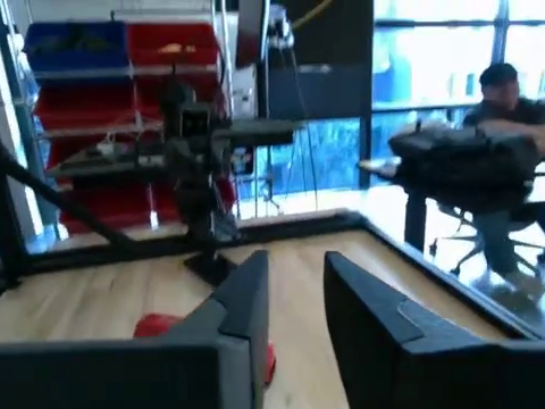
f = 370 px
i need the depth for the point at x=150, y=72 Answer: Close to 8.2 ft.
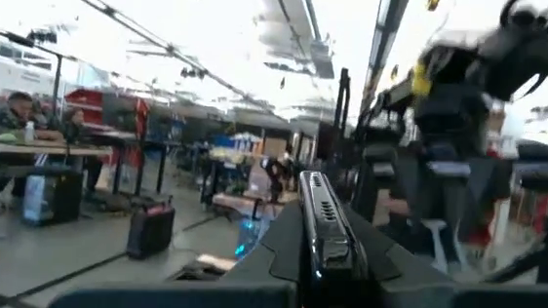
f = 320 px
i need the depth for the point at x=8, y=276 Answer: Close to 7.0 ft.
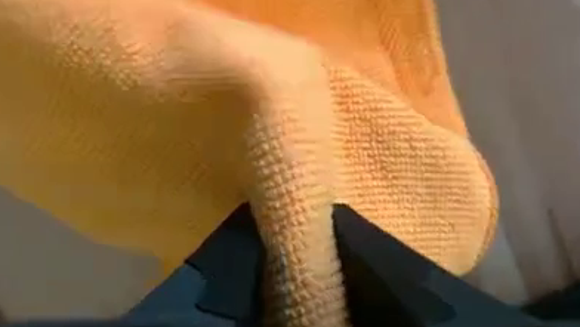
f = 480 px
i need the depth for the point at x=527, y=14 Answer: Close to 0.5 ft.
